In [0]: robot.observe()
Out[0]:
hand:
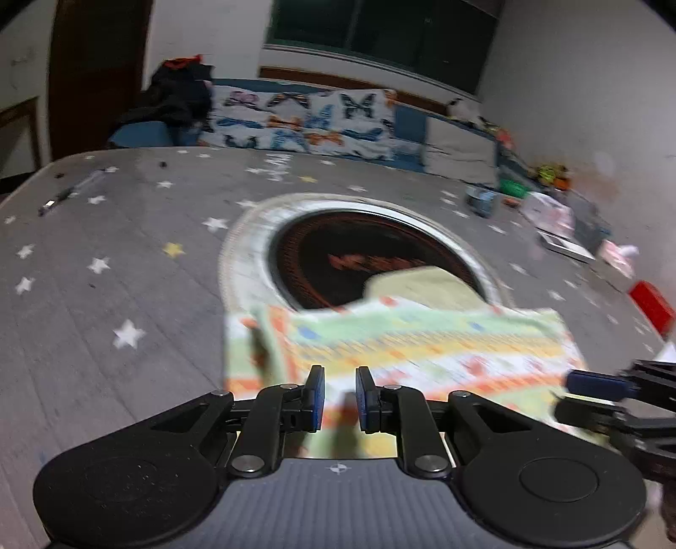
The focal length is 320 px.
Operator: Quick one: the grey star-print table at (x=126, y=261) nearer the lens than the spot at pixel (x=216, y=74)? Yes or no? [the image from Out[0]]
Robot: Yes.
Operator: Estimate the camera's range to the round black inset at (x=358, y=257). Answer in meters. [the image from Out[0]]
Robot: Approx. 0.323 m.
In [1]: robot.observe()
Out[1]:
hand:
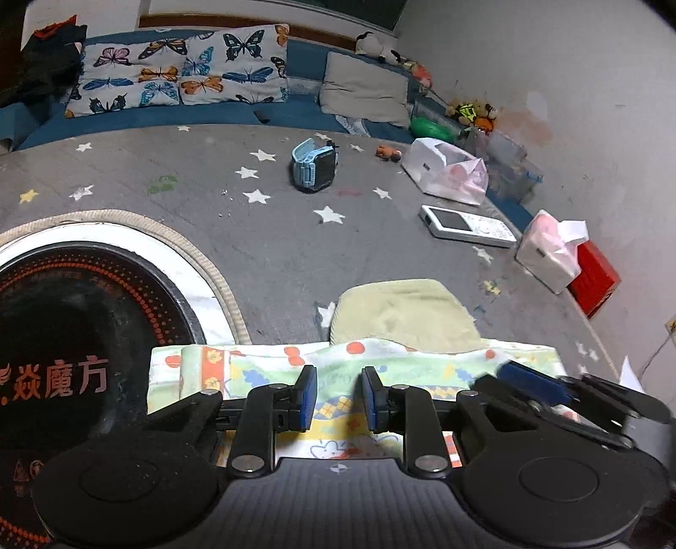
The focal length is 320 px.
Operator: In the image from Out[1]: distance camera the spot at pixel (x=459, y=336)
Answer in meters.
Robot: Approx. 0.219 m.
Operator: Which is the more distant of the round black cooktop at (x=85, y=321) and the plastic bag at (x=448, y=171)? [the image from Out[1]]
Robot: The plastic bag.
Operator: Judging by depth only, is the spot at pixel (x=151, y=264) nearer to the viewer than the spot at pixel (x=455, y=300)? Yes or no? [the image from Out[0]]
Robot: Yes.
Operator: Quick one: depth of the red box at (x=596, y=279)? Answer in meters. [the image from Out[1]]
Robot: Approx. 0.989 m.
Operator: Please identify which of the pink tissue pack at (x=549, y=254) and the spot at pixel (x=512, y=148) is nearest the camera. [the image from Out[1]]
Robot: The pink tissue pack at (x=549, y=254).
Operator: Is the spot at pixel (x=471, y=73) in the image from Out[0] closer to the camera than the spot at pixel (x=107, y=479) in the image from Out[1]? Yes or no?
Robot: No.
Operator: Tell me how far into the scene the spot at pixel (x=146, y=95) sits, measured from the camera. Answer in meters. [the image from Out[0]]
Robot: Approx. 1.095 m.
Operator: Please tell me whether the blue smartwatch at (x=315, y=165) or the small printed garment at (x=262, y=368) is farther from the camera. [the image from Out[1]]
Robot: The blue smartwatch.
